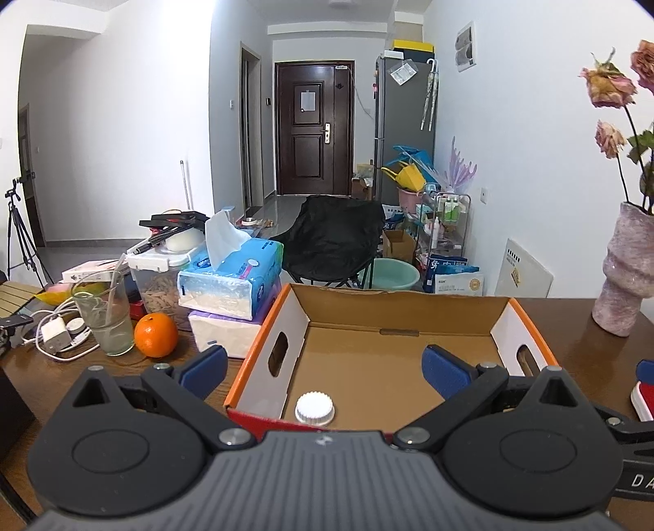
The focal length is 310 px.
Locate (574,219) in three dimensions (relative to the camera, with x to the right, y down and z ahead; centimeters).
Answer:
(89.6, -19.0, 81.7)

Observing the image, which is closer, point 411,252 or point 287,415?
point 287,415

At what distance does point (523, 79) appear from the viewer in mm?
1002

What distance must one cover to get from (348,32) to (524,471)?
485.5 centimetres

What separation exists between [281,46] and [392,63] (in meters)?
2.292

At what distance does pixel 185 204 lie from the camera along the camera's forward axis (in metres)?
2.536

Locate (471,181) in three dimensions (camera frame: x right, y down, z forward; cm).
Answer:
(96.1, -60.2, 180.2)

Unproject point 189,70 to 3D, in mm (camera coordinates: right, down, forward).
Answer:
(-1160, -1723, 1997)

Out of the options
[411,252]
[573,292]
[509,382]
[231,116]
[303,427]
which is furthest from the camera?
[231,116]

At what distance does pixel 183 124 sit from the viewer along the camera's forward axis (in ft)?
7.279

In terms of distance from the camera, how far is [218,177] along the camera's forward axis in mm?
2623

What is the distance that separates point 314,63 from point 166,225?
14.778 feet

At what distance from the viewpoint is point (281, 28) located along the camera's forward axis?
3.291m

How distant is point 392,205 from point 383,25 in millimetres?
2810

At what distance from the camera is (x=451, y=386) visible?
107 mm

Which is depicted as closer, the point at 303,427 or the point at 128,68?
the point at 303,427

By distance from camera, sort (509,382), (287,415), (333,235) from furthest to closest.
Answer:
1. (333,235)
2. (287,415)
3. (509,382)

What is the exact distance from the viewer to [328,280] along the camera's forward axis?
1.420 metres

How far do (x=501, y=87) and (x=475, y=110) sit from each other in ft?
1.268

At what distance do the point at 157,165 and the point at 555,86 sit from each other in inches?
115.93

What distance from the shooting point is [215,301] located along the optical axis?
0.346 m

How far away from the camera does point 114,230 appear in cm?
269.6

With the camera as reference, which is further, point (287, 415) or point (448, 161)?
point (448, 161)
